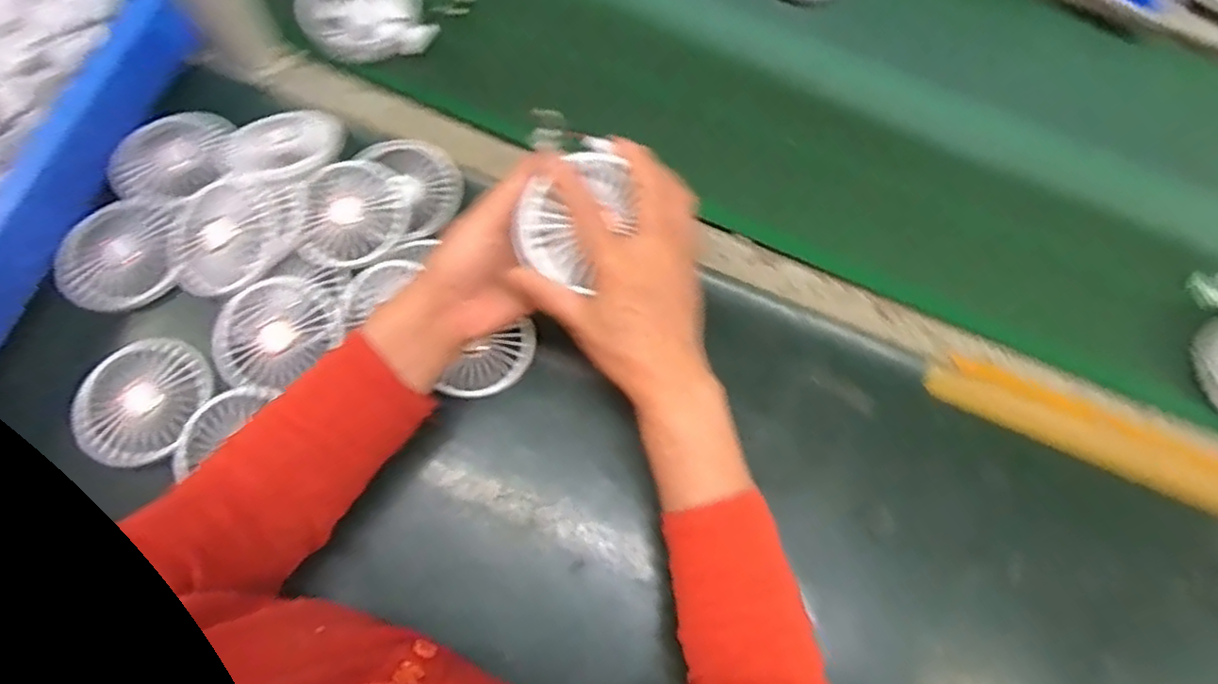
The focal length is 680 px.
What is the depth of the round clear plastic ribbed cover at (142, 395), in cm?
48.9
